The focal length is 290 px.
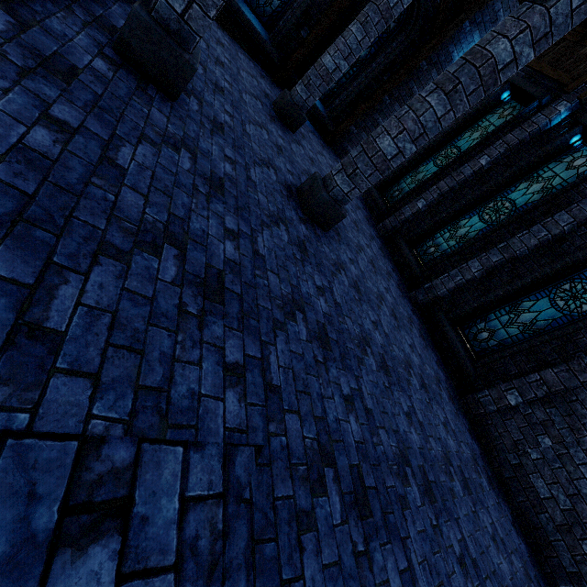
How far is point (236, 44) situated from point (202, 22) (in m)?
6.70

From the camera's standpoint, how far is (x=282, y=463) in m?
2.00

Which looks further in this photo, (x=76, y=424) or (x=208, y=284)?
(x=208, y=284)

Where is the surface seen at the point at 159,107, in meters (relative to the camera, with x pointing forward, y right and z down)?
(3.21, -1.47, -2.03)

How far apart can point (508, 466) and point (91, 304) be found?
7432mm

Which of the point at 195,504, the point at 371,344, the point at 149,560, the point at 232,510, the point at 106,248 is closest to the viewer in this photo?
the point at 149,560

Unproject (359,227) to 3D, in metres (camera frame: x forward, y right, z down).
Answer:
(8.20, 1.86, -1.83)

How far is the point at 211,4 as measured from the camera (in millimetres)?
2967

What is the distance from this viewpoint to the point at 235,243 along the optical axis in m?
2.97

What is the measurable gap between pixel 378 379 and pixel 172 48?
4523 millimetres

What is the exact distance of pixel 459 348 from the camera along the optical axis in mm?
7082

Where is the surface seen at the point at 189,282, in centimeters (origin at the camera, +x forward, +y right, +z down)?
(221, -78, -8)

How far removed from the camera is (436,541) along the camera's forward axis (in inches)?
116

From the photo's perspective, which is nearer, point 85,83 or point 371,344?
point 85,83

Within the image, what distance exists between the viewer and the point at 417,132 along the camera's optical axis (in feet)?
14.1

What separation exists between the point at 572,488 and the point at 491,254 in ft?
16.0

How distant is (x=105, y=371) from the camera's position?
4.83 ft

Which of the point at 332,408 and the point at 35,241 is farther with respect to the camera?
the point at 332,408

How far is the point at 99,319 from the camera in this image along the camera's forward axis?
158cm

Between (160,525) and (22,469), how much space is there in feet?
2.00

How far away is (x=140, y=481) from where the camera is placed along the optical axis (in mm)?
1353

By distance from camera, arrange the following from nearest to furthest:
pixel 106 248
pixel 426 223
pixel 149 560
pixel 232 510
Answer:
pixel 149 560, pixel 232 510, pixel 106 248, pixel 426 223

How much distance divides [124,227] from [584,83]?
36.5ft
